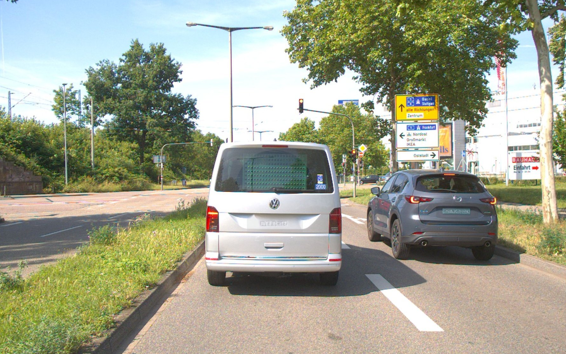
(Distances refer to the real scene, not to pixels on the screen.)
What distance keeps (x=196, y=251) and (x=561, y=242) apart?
6745mm

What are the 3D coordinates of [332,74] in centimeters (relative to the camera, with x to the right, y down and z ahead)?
(242, -476, 2493)

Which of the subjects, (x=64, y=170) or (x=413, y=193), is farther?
(x=64, y=170)

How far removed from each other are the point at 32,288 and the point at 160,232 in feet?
16.0

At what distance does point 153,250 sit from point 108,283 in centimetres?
230

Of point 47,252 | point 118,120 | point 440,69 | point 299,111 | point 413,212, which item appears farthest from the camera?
point 118,120

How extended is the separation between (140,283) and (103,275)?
64 cm

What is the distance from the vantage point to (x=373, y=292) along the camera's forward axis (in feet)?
22.6

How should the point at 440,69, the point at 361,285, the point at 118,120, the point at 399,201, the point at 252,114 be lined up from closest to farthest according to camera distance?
1. the point at 361,285
2. the point at 399,201
3. the point at 440,69
4. the point at 252,114
5. the point at 118,120

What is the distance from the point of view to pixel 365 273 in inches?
321

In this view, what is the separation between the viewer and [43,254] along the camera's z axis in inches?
421

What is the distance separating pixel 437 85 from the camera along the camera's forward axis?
990 inches

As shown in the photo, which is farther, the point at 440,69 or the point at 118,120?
the point at 118,120

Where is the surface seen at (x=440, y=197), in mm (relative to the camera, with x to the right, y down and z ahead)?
(2716, 343, 8877)

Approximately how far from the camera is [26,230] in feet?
55.2

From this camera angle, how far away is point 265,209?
673 centimetres

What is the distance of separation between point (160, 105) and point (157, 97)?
4.32 metres

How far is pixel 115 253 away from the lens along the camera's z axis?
25.2 ft

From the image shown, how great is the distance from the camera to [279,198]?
6.72 meters

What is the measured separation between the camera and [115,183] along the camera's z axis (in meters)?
56.5

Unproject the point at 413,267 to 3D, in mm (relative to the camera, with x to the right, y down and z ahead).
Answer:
(2262, 1496, 8906)

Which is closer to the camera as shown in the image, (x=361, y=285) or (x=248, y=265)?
(x=248, y=265)

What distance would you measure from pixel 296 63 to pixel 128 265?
19528mm
